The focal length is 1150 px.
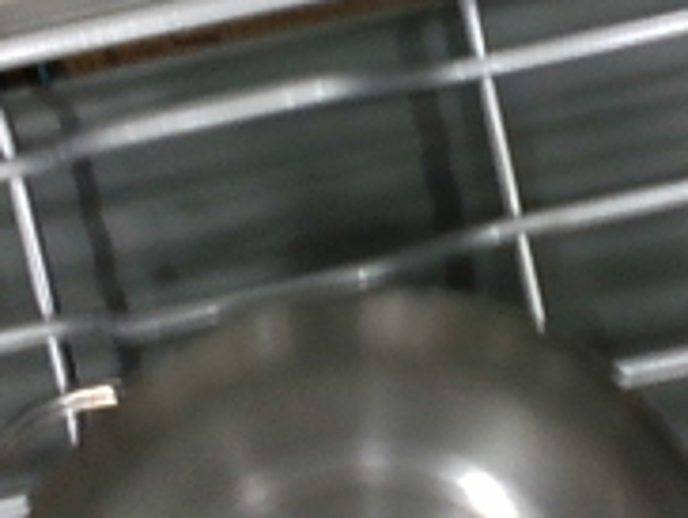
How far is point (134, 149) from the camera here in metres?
0.243

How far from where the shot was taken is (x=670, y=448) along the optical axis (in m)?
0.169

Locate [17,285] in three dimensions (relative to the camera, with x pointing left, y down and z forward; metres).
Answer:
(0.068, 0.005, 0.250)

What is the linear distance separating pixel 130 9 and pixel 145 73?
0.200 ft

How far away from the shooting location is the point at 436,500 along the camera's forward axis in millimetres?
158

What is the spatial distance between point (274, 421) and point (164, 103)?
0.321 ft

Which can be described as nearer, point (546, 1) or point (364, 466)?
point (364, 466)

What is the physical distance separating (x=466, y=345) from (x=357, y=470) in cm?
2.4

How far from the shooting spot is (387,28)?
0.229m

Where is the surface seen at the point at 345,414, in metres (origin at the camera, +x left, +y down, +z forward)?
(0.000, 0.022, 0.163)

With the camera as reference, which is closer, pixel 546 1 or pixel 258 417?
pixel 258 417

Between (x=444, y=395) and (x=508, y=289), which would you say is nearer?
(x=444, y=395)

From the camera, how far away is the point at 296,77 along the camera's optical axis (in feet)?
0.770

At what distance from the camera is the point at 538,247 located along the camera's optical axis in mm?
233

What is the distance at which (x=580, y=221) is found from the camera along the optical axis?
215 mm

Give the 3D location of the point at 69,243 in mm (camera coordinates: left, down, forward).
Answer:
(56, -3, 247)

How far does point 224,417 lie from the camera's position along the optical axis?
6.52 inches

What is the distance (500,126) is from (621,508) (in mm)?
84

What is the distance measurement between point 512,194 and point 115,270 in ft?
0.279

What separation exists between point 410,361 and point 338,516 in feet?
0.078

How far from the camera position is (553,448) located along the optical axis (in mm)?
160
